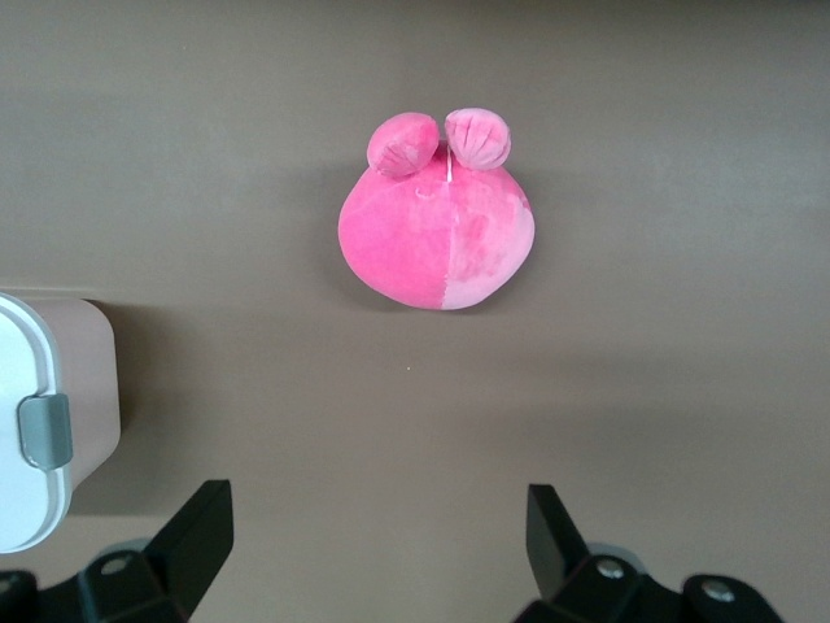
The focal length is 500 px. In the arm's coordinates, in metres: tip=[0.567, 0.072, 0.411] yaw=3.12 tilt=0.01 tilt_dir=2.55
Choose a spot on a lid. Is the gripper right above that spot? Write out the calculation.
Lid: at (35, 438)
Spot straight below the gripper: (403, 323)
Offset right in the image ≈ -0.312 m
Offset up in the image ≈ -0.072 m
Image right, in the arm's axes = (cos(yaw), sin(yaw)) = (cos(3.12), sin(3.12)) = (-1.000, 0.022)
Image up, in the arm's axes = (-sin(yaw), cos(yaw)) = (-0.022, -1.000)
Move = offset right * image right + offset up * image up = -0.312 * (-1.000, 0.022) + (-0.072) * (-0.022, -1.000) = (0.314, 0.065) m
Goal = tip + move = (0.567, 0.072) + (0.314, 0.065) = (0.881, 0.137) m
Length of the move = sqrt(0.314^2 + 0.065^2) = 0.321 m
Lined up (within 0.02 m)? 0.321 >= 0.02, so no
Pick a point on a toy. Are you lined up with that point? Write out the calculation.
Toy: at (436, 221)
Spot straight below the gripper: (403, 323)
Offset right in the image ≈ 0.032 m
Offset up in the image ≈ 0.105 m
Image right, in the arm's axes = (cos(yaw), sin(yaw)) = (cos(3.12), sin(3.12)) = (-1.000, 0.022)
Image up, in the arm's axes = (-sin(yaw), cos(yaw)) = (-0.022, -1.000)
Move = offset right * image right + offset up * image up = 0.032 * (-1.000, 0.022) + 0.105 * (-0.022, -1.000) = (-0.034, -0.104) m
Goal = tip + move = (0.567, 0.072) + (-0.034, -0.104) = (0.533, -0.032) m
Length of the move = sqrt((-0.034)^2 + (-0.104)^2) = 0.109 m
Lined up (within 0.02 m)? 0.109 >= 0.02, so no
